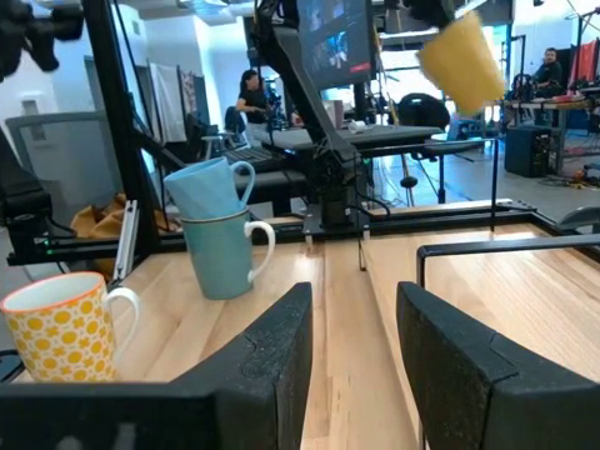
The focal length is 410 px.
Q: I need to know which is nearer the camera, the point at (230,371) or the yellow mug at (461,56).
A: point at (230,371)
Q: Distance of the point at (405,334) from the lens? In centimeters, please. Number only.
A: 9.6
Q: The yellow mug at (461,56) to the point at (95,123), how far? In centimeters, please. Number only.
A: 152.9
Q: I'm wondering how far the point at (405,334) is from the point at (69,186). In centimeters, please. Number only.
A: 168.4
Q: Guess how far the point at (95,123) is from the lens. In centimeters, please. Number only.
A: 164.1
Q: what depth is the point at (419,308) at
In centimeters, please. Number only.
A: 8.8
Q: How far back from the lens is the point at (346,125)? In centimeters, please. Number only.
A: 146.7
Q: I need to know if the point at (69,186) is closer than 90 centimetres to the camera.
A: No
